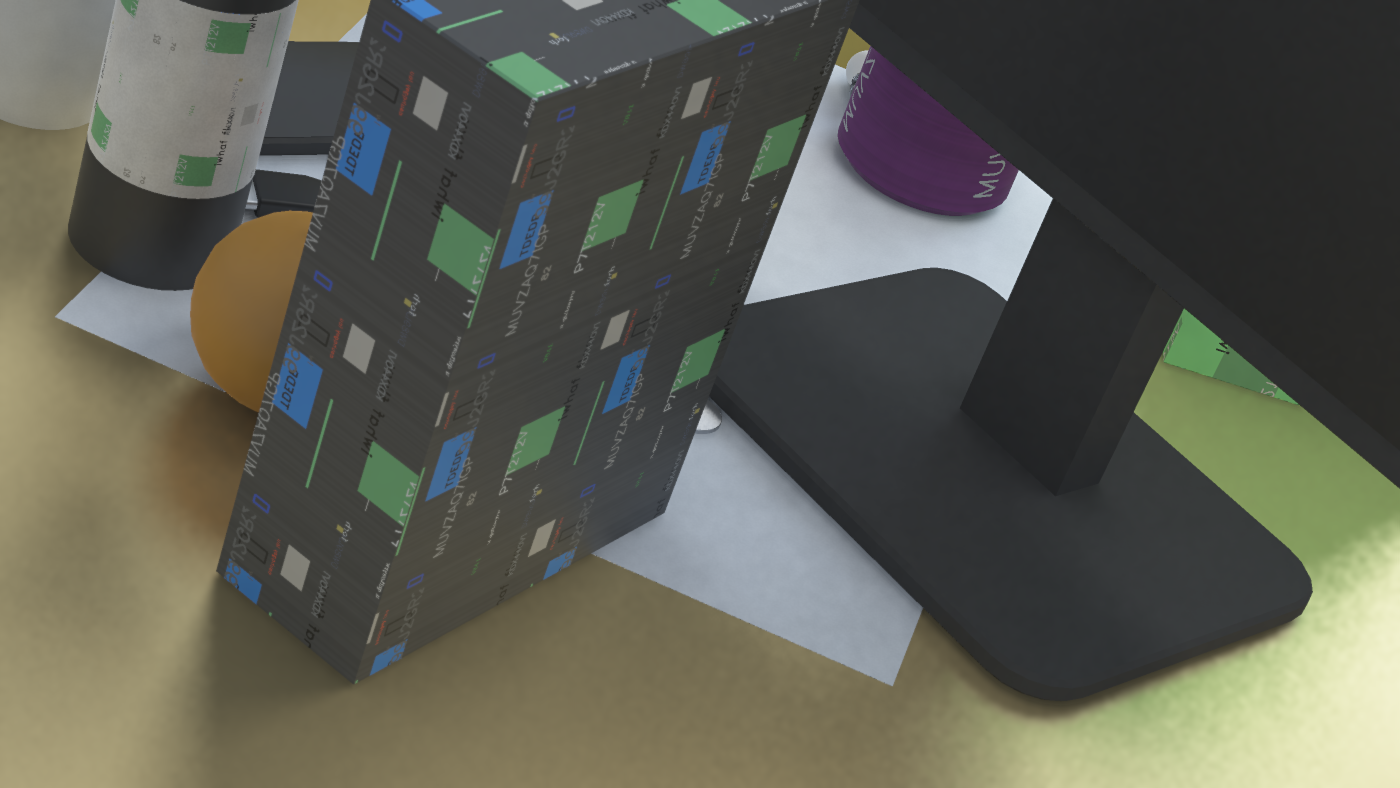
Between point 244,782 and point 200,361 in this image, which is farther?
point 200,361

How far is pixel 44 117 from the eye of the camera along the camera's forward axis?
3.479ft

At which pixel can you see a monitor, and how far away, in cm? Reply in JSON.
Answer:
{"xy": [1140, 227], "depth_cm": 98.9}

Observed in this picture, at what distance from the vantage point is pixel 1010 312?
3.462 feet

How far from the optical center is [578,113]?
2.535ft

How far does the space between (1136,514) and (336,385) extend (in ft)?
1.18

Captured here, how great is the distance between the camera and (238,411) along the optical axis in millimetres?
962

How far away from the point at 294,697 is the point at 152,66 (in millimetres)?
234

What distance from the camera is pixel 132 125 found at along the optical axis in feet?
3.18

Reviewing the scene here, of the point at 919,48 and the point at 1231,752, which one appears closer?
the point at 1231,752

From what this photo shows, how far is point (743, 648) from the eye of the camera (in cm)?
94.1

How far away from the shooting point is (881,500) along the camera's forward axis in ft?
3.34

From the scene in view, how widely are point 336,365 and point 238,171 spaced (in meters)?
0.18

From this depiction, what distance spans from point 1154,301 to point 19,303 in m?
0.40

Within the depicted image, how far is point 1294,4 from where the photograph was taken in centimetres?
92.4

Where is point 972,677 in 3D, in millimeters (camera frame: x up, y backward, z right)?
(-97, -967, 93)

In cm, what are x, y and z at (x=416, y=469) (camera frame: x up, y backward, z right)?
(-2.2, -82.2, -8.3)
